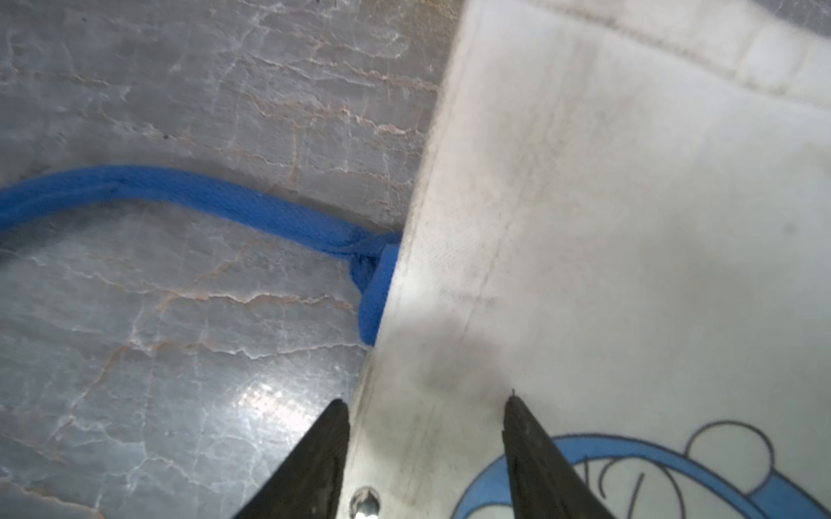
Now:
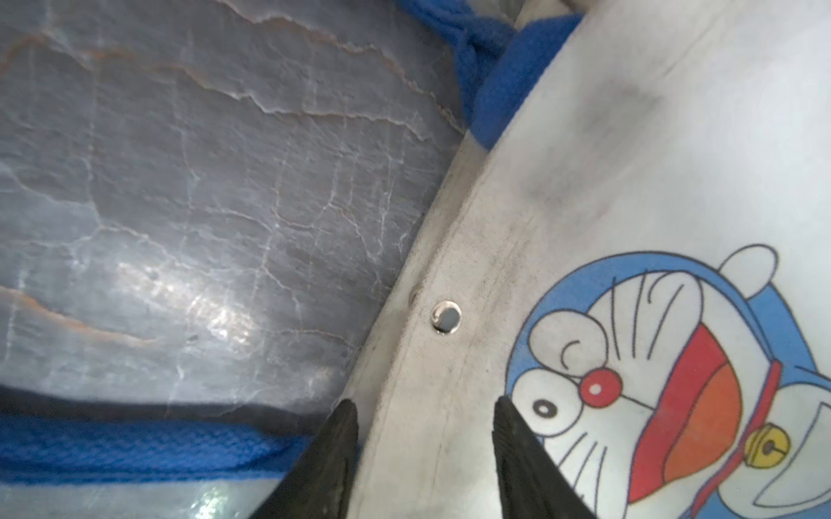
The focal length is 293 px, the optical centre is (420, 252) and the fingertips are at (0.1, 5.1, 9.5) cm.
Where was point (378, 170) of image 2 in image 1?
[338, 384]
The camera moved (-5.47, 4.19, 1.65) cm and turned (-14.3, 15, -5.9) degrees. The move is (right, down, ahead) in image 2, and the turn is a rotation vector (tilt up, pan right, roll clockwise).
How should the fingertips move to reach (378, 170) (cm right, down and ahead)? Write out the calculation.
Same point in image 1: (338, 384)
Lens distortion: small
Without the rotation = (338, 384) rotated by (14.3, -15, 5.9) degrees = (246, 300)
Shift in x = 246 - 378 = -132 px
Pixels from centre = 246 - 420 = -174 px
Depth = (focal length · move right - pixels from centre · move ahead) / shift = (293 · (-5.47) - (-174) · 1.65) / (-132) = (-1602.71 - (-287.1)) / (-132) = -1315.61 / (-132) = 10.0 cm
Right of the camera ≈ -1.4 cm
Down from the camera ≈ -2.6 cm
From the fingertips = (right, down, depth) - fingertips = (-1.4, -2.6, 10.0) - (0.1, 5.1, 9.5) = (-1.5, -7.7, 0.5) cm
Between the fingers? no
